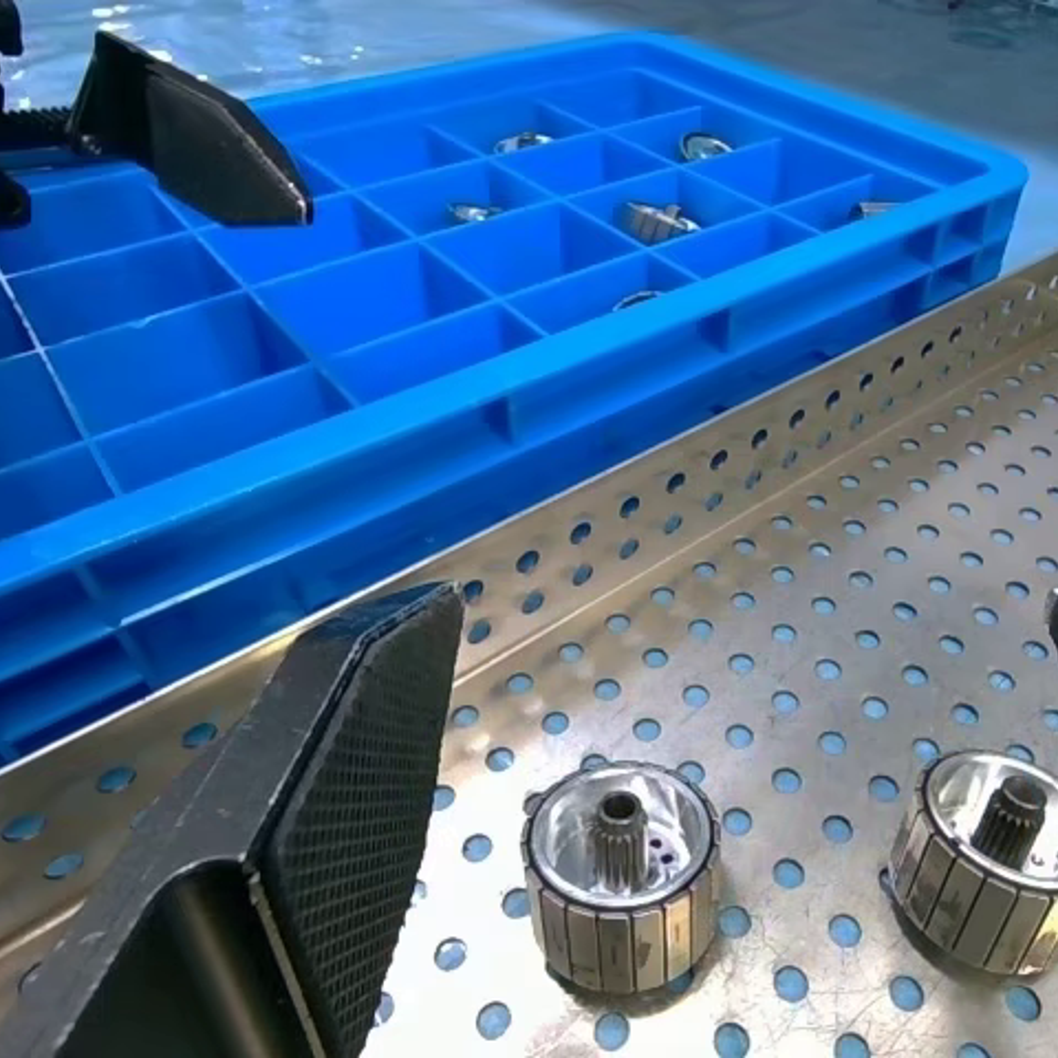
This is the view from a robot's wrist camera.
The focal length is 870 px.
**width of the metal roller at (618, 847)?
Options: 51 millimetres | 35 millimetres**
35 millimetres

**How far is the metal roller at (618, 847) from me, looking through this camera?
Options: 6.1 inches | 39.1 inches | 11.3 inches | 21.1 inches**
6.1 inches

